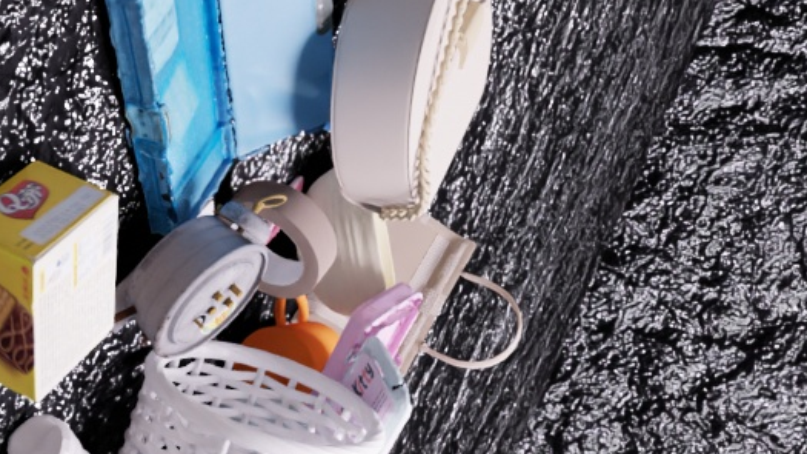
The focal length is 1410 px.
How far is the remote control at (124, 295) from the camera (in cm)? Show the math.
Edge pixels: (213, 200), (112, 329)
True size across the view ≈ 11.9 cm
Size in pixels = √((213 − 112)² + (329 − 200)²) = 164 px
Depth = focal length × true size / size in pixels = 1410 × 11.9 / 164 = 102.3 cm
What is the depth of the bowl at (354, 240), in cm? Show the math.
Edge pixels: (333, 169), (340, 317)
True size across the view ≈ 13.1 cm
Size in pixels = √((340 − 333)² + (317 − 169)²) = 148 px
Depth = focal length × true size / size in pixels = 1410 × 13.1 / 148 = 124.8 cm
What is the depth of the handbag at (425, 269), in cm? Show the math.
Edge pixels: (314, 300), (524, 333)
True size across the view ≈ 20.8 cm
Size in pixels = √((524 − 314)² + (333 − 300)²) = 213 px
Depth = focal length × true size / size in pixels = 1410 × 20.8 / 213 = 137.7 cm
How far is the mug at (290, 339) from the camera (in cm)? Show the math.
Edge pixels: (245, 337), (325, 366)
True size across the view ≈ 7.8 cm
Size in pixels = √((325 − 245)² + (366 − 337)²) = 85 px
Depth = focal length × true size / size in pixels = 1410 × 7.8 / 85 = 129.4 cm
